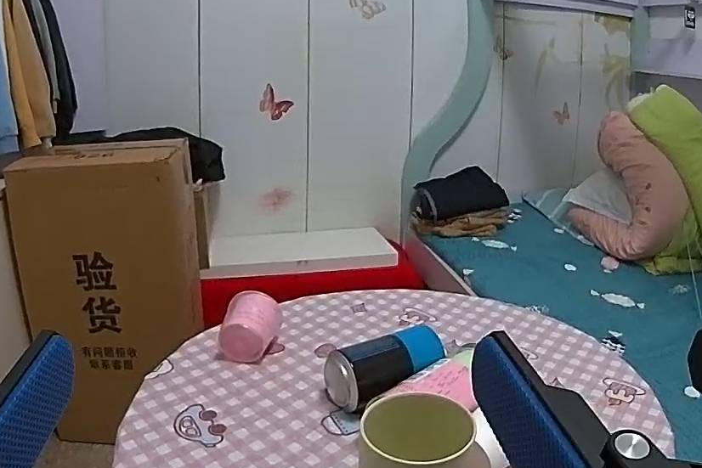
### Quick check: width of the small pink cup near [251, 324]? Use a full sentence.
To fit around the small pink cup near [251, 324], the fingers should spread 6.1 centimeters.

